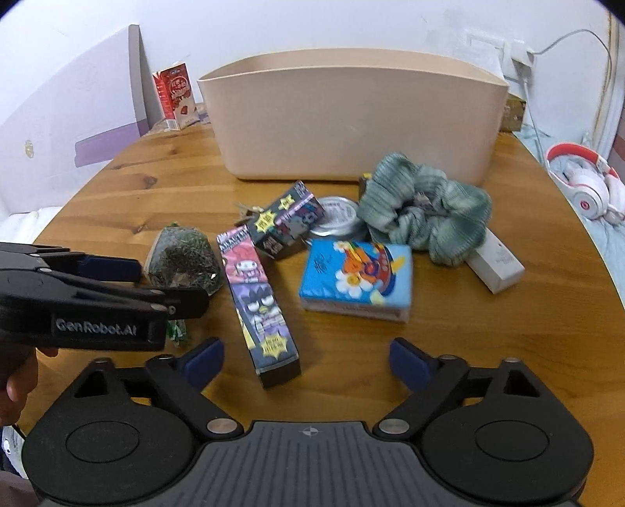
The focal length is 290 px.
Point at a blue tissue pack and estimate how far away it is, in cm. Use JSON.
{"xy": [358, 275], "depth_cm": 16.7}
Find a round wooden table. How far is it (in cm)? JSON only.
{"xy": [352, 359], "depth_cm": 15.6}
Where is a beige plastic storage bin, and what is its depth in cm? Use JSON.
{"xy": [352, 117], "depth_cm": 20.8}
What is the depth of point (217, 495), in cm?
3.6
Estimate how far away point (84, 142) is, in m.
0.633
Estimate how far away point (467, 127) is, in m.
0.195
